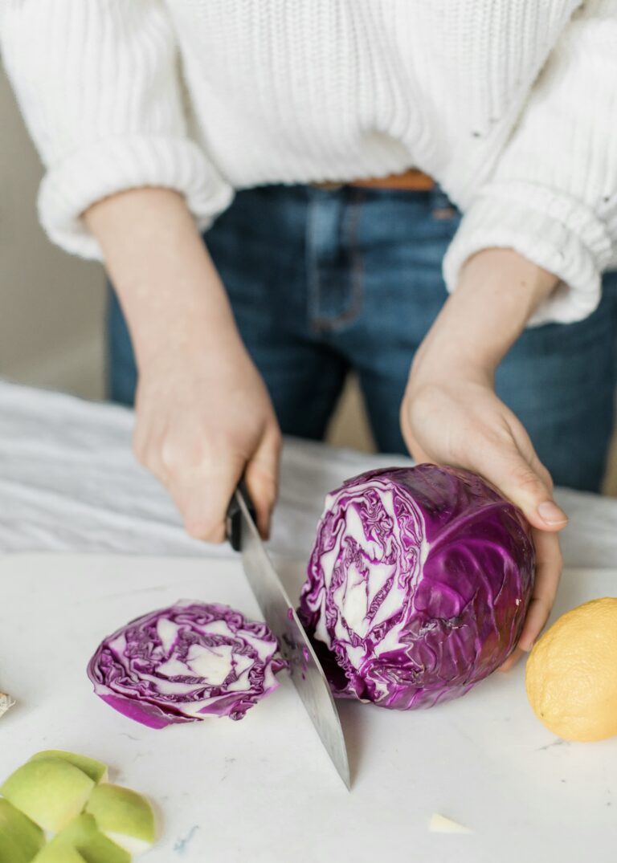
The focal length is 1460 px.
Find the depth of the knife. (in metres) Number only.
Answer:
0.862
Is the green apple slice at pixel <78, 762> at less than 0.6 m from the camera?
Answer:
No
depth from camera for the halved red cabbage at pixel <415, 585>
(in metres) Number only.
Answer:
0.799
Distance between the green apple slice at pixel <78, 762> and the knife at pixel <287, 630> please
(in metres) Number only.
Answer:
0.148
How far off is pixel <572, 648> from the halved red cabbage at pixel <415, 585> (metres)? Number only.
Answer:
0.092
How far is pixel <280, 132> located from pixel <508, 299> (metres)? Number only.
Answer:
0.218
